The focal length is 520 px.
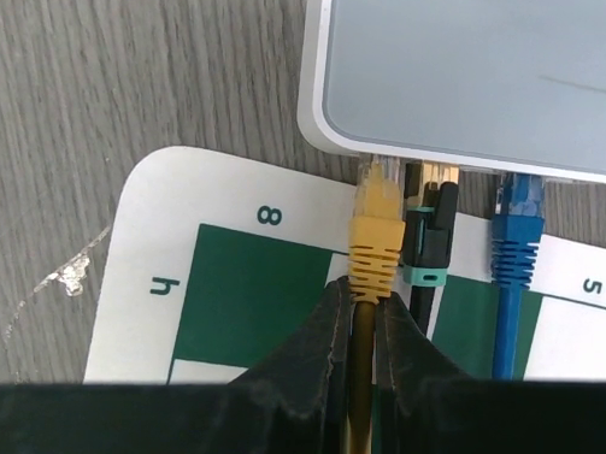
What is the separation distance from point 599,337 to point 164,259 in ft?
0.475

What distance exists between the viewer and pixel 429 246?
0.139 metres

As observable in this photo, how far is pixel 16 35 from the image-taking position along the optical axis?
13.3cm

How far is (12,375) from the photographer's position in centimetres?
13.9

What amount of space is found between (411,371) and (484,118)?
78 millimetres

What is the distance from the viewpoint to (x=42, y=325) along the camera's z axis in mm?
140

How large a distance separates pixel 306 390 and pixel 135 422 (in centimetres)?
4.5

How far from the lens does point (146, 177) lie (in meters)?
0.141

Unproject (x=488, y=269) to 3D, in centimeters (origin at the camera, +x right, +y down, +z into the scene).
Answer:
(5.9, 1.3, 15.9)

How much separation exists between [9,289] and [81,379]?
2.9 cm

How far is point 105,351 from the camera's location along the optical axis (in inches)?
5.59

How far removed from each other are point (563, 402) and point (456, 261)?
12.9 cm

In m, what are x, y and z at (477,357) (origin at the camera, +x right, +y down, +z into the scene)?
(0.056, 0.042, 0.161)

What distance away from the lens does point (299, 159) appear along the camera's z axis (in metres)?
0.147

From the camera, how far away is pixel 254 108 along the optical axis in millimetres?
144

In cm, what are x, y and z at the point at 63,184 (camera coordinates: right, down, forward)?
(-5.8, -1.0, 13.8)

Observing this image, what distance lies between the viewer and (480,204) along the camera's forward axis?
0.519ft

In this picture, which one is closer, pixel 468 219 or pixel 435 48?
pixel 435 48

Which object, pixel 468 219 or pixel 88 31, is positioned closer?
pixel 88 31
